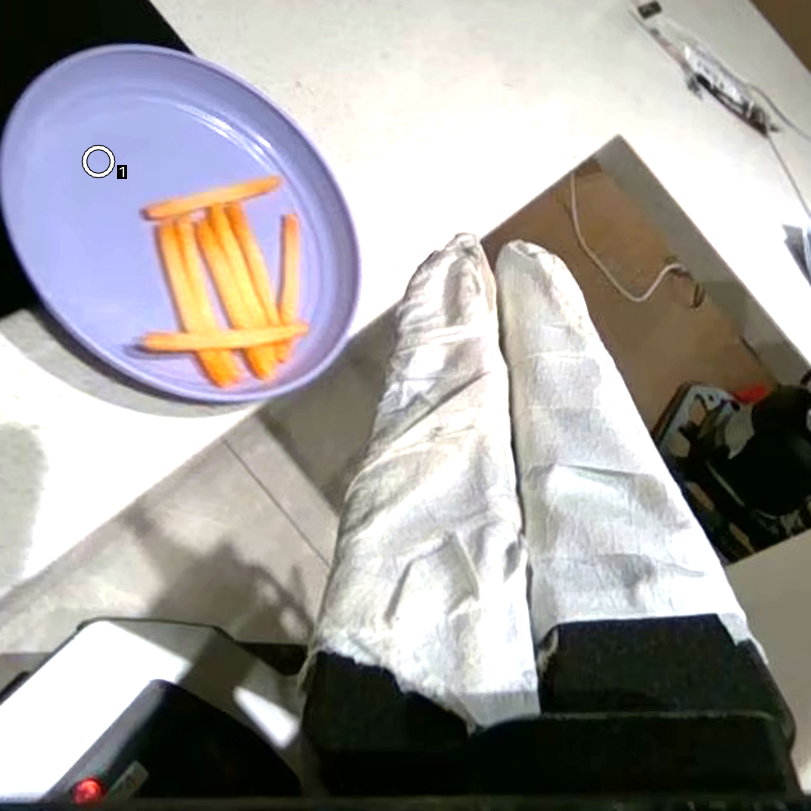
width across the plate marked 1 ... 0.192 meters
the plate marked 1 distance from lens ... 0.438 meters
